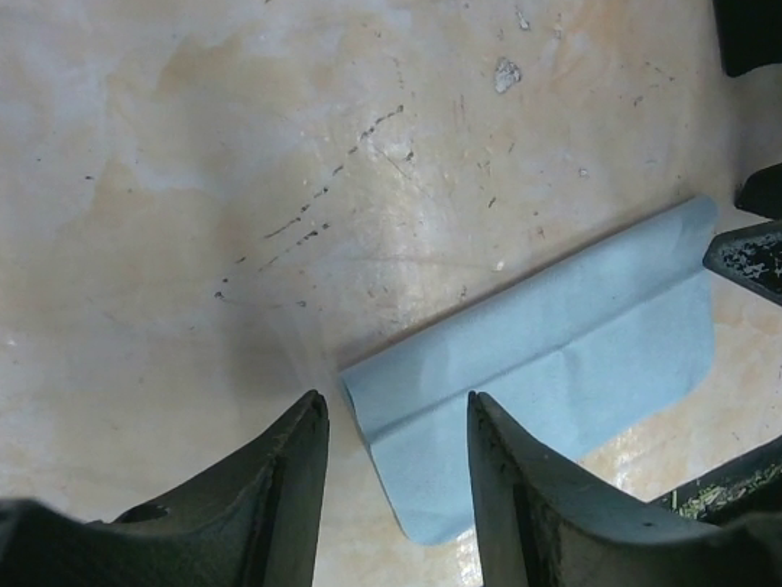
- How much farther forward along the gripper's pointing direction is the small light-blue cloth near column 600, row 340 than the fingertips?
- 0.041 meters
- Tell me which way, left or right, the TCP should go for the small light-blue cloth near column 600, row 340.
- right
